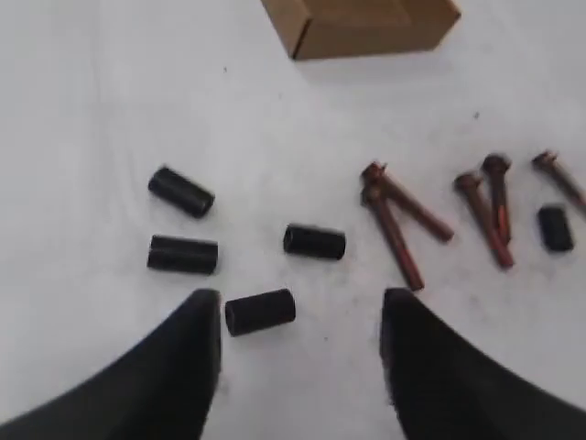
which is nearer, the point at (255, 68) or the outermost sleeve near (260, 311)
The outermost sleeve near (260, 311).

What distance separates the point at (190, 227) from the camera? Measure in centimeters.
About 25.4 centimeters.

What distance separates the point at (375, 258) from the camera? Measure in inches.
About 11.0 inches.

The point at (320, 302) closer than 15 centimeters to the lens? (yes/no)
No.

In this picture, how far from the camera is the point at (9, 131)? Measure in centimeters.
About 25.1 centimeters.

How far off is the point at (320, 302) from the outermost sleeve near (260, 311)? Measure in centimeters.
About 4.3 centimeters.

